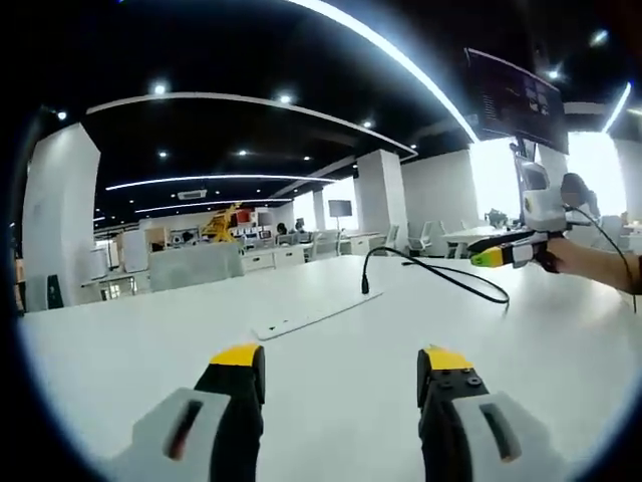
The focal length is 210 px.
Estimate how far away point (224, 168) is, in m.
4.140
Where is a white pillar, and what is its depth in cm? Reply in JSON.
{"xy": [382, 195], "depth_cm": 408.5}
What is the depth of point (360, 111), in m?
2.836
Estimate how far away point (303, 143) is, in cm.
377.6
